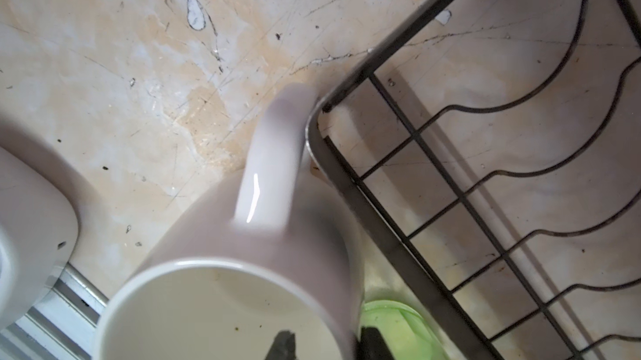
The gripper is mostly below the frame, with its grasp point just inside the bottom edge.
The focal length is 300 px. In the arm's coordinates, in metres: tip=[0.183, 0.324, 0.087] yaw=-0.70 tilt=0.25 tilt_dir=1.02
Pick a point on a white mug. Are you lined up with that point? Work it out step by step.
White mug: pixel (287, 222)
Going straight down, the gripper lands at: (331, 253)
Gap right in the picture ≈ -0.010 m
Gap up in the picture ≈ 0.044 m
Picture right, in the arm's axes = (cos(yaw), sin(yaw)) = (cos(-0.70), sin(-0.70)) = (0.765, -0.644)
Picture up, in the arm's axes = (-sin(yaw), cos(yaw)) = (0.644, 0.765)
Move = gap right × picture right + gap up × picture up = -0.010 × (0.765, -0.644) + 0.044 × (0.644, 0.765) = (0.021, 0.040) m
Goal = tip + move = (0.183, 0.324) + (0.021, 0.040) = (0.204, 0.364) m
Distance to move = √(0.021² + 0.040²) = 0.045 m
Lined up (within 0.02 m)? 0.045 ≥ 0.02, so no
